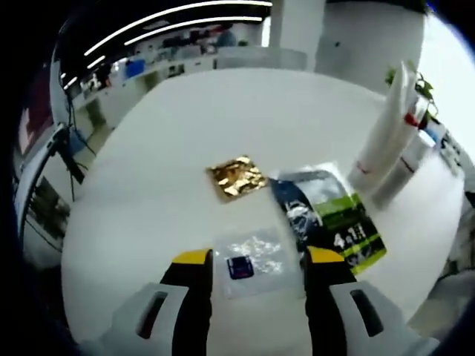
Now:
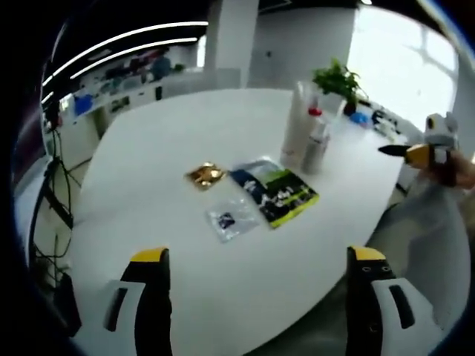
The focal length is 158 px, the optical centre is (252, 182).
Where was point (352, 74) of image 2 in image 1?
[426, 84]
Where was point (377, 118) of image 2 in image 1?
[444, 142]
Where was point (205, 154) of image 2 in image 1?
[245, 143]
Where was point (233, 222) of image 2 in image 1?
[251, 272]
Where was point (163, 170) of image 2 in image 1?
[182, 155]
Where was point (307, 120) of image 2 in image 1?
[402, 131]
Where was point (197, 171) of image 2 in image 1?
[224, 167]
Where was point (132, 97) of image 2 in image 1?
[187, 66]
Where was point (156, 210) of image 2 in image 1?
[154, 215]
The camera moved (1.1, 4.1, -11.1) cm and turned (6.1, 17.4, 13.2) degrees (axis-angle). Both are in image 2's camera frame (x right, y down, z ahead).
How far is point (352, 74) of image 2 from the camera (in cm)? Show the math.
Same point in image 1: (426, 84)
Lens distortion: too large to triangulate
Estimated depth ≈ 71.0 cm
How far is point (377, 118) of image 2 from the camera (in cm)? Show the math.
Same point in image 1: (444, 142)
Lens distortion: too large to triangulate
Estimated depth ≈ 82.5 cm
